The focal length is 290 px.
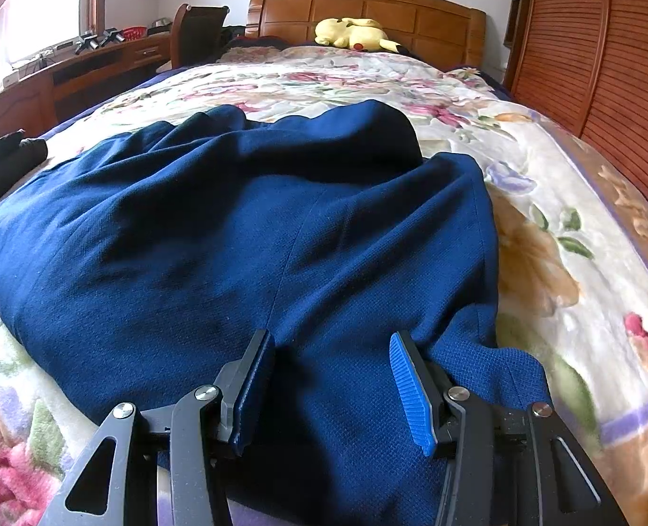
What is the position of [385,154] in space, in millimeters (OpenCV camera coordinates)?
(51, -91, 228)

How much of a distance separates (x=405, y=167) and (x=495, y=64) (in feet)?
5.70

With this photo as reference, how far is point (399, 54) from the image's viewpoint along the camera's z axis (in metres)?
1.10

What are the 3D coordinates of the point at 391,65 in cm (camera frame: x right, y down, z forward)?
(27.9, -83.6, 101.0)

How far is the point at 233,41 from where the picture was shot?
117.9cm

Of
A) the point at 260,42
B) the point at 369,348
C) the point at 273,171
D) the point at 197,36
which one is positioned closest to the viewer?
the point at 369,348

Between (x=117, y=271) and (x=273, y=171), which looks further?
(x=273, y=171)

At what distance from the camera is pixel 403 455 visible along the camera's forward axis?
9.1 cm

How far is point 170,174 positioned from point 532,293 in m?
0.29

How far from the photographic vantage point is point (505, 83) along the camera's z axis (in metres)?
1.01

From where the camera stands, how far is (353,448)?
0.10 m

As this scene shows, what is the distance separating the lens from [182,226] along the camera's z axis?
174 millimetres

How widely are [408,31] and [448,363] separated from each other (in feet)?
5.62

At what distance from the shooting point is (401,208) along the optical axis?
7.47 inches

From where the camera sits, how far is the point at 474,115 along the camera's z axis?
1.744ft

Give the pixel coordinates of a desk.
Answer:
(50,82)

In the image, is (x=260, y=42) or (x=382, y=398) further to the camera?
(x=260, y=42)

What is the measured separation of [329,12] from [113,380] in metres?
1.77
